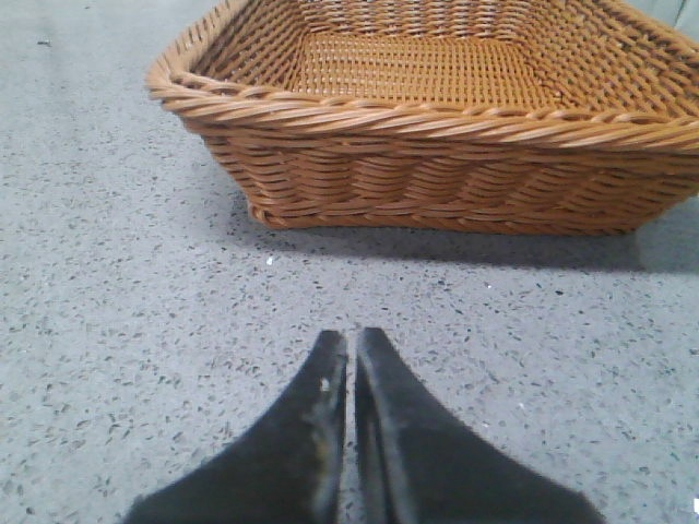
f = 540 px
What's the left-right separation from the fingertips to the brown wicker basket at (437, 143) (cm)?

3.1 centimetres right.

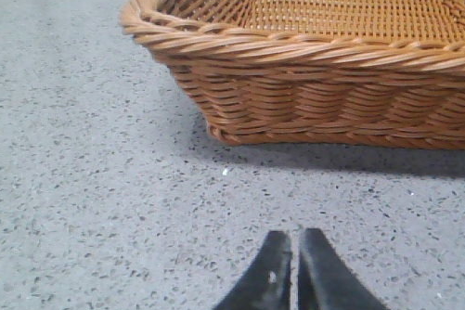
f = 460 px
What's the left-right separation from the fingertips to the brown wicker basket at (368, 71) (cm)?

3.1 centimetres right.

